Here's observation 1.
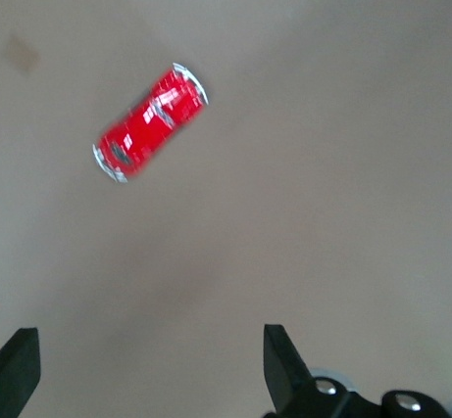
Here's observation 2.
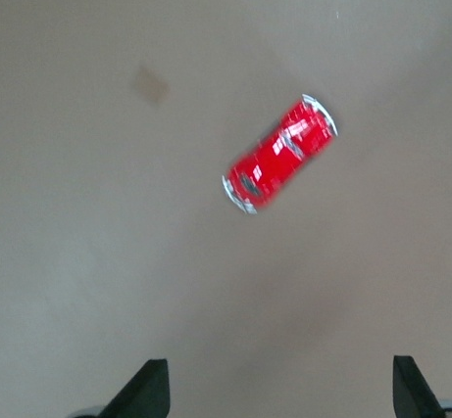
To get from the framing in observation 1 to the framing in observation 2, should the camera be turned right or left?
left
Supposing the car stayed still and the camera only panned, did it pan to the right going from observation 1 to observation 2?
no
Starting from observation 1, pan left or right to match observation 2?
left
